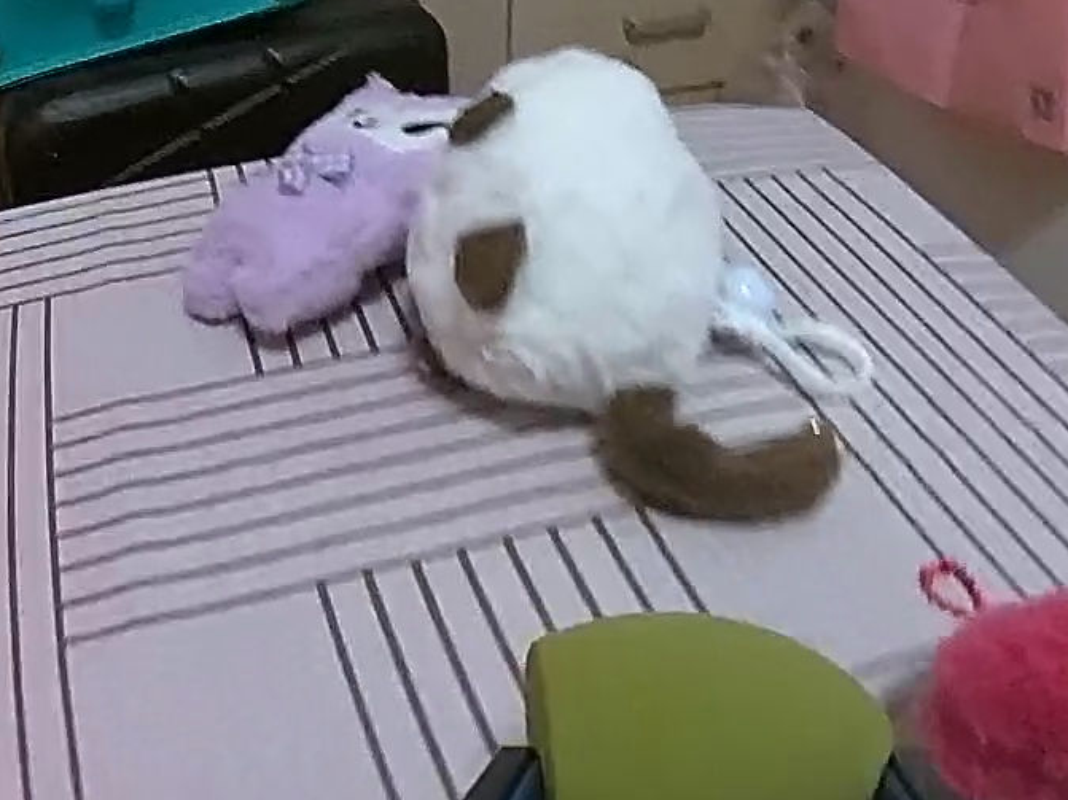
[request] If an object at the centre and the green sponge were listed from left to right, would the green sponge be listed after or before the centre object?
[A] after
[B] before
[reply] [A] after
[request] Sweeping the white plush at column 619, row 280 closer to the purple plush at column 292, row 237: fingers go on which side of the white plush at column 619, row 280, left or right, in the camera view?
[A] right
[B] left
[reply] [A] right
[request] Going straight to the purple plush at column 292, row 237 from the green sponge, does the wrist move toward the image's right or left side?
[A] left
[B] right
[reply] [A] left
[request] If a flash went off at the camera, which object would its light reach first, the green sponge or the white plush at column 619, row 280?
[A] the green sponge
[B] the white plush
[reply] [A] the green sponge
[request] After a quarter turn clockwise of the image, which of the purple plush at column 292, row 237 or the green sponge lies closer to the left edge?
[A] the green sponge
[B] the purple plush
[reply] [A] the green sponge
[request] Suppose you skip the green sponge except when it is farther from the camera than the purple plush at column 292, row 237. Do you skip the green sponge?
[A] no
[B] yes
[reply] [B] yes
